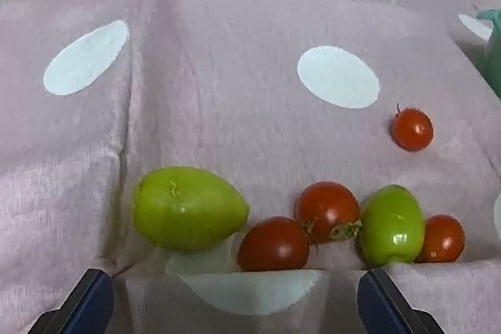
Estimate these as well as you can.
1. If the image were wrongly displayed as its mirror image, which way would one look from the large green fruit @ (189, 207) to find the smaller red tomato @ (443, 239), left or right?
Left.
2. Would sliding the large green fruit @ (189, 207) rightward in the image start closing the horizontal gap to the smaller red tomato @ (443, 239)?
Yes.
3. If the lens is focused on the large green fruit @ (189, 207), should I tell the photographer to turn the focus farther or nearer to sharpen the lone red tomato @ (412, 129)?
Farther.
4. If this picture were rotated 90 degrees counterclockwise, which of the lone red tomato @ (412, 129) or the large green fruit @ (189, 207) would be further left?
The lone red tomato.
